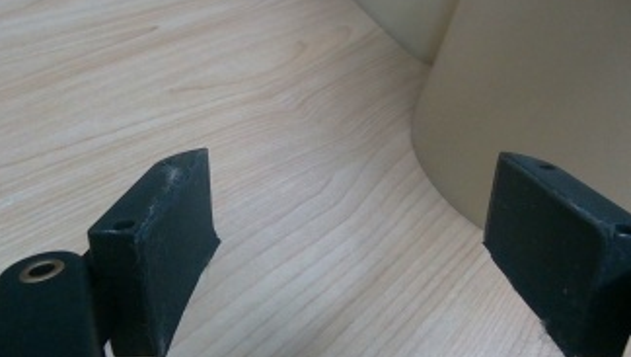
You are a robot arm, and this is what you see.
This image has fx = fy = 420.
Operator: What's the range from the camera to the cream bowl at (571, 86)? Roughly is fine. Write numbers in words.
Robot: one hundred forty-nine millimetres
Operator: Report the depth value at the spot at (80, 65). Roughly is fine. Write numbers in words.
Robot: two hundred thirty-one millimetres
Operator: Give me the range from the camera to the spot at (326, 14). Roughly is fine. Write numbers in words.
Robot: three hundred ten millimetres
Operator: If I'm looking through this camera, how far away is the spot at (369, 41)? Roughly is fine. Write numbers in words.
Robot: two hundred ninety-seven millimetres
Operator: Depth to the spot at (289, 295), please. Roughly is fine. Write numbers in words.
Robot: one hundred seventy-two millimetres
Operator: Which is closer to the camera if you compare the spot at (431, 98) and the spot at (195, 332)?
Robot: the spot at (195, 332)
